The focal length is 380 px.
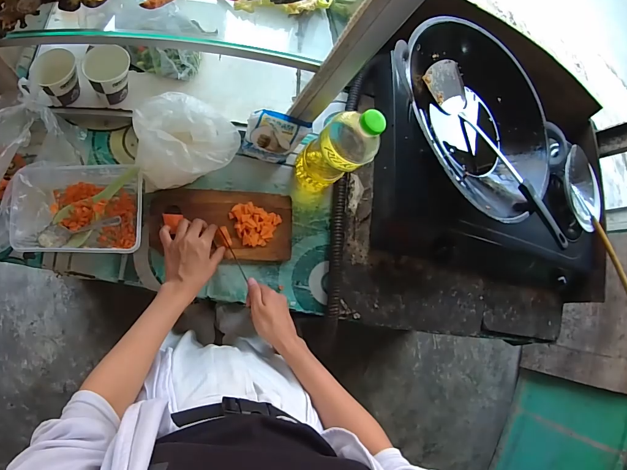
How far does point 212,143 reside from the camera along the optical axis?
510 millimetres

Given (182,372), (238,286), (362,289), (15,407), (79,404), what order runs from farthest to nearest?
1. (15,407)
2. (362,289)
3. (238,286)
4. (182,372)
5. (79,404)

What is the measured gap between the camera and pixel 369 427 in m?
0.42

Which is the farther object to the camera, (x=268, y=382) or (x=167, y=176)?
(x=167, y=176)

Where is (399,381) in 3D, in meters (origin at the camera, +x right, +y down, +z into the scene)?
(0.424, 0.641, 1.601)

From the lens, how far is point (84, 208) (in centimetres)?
49.4

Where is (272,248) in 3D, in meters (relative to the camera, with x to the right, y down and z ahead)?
(-0.068, 0.023, 0.622)

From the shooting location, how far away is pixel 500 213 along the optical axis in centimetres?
60.4

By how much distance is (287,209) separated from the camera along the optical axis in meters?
0.64

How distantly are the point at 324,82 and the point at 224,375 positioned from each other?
37.0 centimetres

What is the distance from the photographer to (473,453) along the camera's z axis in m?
1.80

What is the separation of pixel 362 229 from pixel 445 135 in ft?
6.21

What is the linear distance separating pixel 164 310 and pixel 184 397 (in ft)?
0.41

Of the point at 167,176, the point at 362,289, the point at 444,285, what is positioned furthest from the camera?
the point at 444,285

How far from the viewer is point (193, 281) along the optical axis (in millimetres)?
501

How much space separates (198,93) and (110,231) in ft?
0.91

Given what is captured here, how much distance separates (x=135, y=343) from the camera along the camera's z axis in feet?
1.29

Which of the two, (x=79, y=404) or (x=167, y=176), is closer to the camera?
(x=79, y=404)

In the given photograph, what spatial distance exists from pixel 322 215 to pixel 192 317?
74.4 centimetres

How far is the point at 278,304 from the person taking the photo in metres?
0.55

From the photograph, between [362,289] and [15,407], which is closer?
[362,289]

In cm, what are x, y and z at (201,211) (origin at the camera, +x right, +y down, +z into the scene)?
(-17.9, -3.9, 59.1)

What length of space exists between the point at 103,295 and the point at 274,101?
3.356ft
